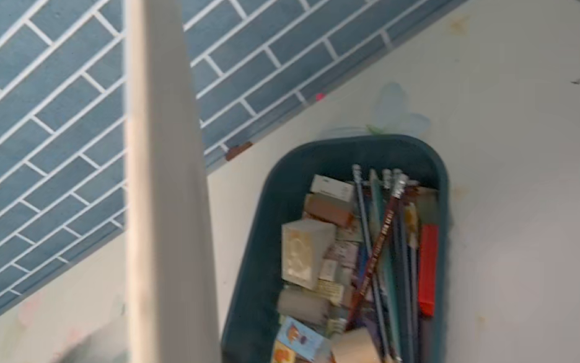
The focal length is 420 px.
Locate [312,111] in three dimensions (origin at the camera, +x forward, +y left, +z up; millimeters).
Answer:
(572, -26, 88)

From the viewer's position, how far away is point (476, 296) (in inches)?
15.05

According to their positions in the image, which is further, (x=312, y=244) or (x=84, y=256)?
(x=84, y=256)

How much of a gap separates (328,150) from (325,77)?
14.8 cm

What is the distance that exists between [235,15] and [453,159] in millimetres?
257

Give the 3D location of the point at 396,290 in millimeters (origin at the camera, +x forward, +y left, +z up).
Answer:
(374, -78, -78)

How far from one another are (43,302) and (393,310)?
1.828 ft

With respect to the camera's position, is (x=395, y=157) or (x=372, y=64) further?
(x=372, y=64)

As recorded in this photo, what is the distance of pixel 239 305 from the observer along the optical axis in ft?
1.26

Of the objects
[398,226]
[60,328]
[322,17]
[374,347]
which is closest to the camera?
[374,347]

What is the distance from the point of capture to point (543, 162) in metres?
0.41

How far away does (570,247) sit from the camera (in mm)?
373

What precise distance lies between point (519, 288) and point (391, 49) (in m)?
0.28

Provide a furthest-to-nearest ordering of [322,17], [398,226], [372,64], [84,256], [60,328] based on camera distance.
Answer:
[84,256] > [60,328] > [372,64] > [322,17] > [398,226]

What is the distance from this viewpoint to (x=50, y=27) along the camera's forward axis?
40.5 centimetres

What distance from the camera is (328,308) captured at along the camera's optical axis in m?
0.40

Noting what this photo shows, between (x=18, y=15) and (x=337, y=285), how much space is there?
1.353 feet

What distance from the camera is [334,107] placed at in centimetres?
55.7

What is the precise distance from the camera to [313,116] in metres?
0.57

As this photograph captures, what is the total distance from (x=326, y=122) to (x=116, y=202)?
338 mm

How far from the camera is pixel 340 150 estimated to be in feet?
1.41

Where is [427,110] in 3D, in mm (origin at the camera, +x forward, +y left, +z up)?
(488, -139, 73)

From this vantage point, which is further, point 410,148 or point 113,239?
point 113,239
